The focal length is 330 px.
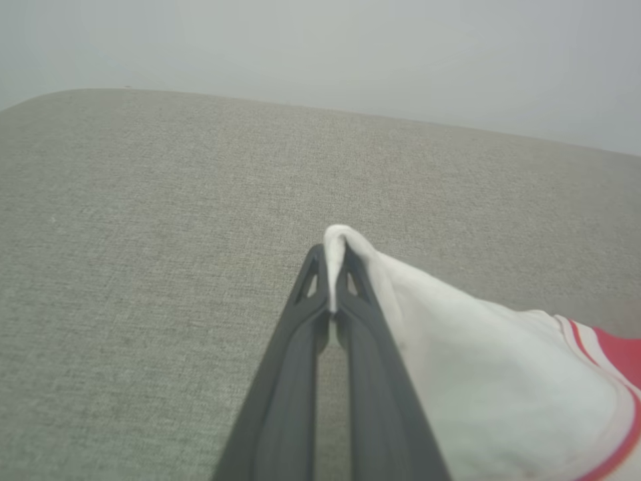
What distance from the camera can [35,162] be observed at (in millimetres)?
256

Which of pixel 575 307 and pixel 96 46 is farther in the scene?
pixel 96 46

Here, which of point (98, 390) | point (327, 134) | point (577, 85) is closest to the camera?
point (98, 390)

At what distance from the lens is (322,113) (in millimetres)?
361

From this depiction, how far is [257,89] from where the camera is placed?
1.775ft

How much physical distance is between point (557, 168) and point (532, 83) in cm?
27.2

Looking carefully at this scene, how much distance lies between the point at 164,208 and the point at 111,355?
0.329ft

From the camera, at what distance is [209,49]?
1.671ft

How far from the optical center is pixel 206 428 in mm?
136

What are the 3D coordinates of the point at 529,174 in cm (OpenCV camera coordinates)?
(20.0, -6.3, 29.1)

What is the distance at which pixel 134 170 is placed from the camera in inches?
9.87

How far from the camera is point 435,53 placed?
1.557 ft

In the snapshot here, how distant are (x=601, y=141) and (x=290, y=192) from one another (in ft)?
2.044

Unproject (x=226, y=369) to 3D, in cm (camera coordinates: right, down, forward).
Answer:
(-4.2, 5.8, 15.1)

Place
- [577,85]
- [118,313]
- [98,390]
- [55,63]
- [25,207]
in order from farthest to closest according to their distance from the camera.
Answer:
[55,63] > [577,85] > [25,207] > [118,313] > [98,390]

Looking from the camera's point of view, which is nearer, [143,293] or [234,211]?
[143,293]

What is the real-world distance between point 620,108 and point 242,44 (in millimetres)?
639

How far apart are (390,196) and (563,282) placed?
129mm

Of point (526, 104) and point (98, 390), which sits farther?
point (526, 104)

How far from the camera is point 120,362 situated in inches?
5.94

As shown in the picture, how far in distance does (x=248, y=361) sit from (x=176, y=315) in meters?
0.044

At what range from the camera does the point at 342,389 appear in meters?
0.149

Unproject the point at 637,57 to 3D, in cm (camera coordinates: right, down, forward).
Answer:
(49.6, -28.7, 43.9)
